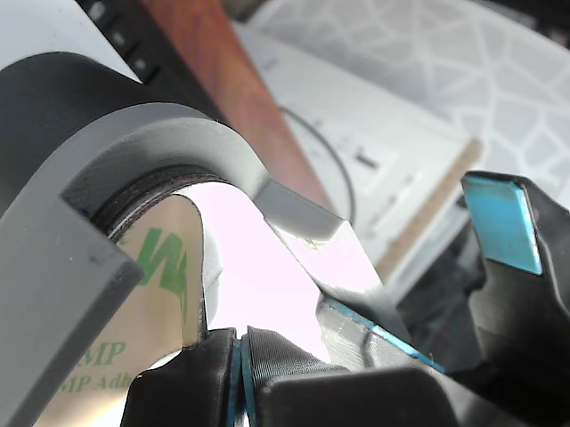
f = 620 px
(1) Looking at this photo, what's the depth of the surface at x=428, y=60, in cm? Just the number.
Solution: 203
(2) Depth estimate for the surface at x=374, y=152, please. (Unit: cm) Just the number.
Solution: 160
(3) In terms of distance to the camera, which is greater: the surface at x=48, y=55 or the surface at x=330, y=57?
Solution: surface at x=330, y=57
